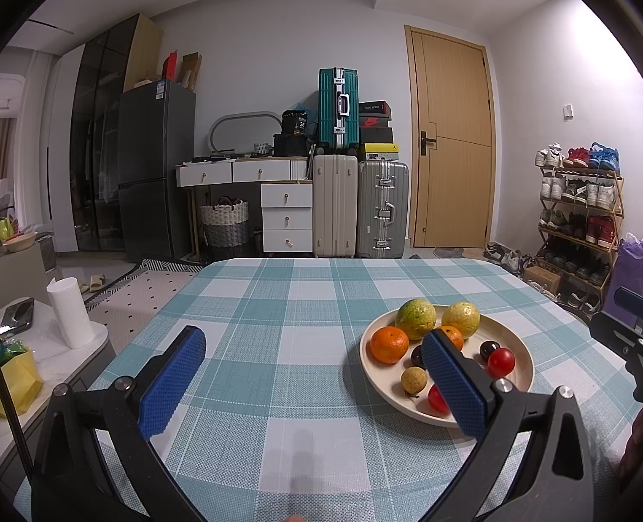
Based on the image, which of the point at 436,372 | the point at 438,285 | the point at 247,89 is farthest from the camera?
the point at 247,89

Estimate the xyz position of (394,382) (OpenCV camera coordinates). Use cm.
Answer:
(7.8, 13.0, 24.8)

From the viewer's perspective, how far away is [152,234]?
1.810 metres

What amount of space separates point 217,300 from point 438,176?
241.3cm

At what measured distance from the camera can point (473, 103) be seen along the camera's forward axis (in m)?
1.975

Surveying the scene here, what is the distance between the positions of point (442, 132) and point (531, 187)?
103.5 cm

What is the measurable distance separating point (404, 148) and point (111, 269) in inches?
112.33

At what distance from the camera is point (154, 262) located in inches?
73.61

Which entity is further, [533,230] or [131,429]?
[533,230]

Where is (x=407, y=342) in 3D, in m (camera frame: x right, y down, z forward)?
(0.097, 0.093, 0.273)

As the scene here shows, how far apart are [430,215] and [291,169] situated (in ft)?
4.745

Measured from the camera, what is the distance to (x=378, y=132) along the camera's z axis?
6.084ft

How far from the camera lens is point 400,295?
45.3cm

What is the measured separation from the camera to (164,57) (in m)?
1.684

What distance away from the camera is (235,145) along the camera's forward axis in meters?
2.027

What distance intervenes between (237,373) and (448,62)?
3038 millimetres

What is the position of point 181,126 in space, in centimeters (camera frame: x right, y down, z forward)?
(-116.4, -112.2, 172.1)

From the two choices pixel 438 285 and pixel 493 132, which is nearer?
pixel 438 285

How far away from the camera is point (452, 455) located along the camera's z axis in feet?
0.504

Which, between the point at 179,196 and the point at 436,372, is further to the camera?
the point at 179,196

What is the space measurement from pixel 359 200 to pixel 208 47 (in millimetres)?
2218

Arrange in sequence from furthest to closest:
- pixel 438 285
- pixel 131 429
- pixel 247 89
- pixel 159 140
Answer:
1. pixel 247 89
2. pixel 159 140
3. pixel 438 285
4. pixel 131 429

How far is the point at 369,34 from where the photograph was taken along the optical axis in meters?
1.769
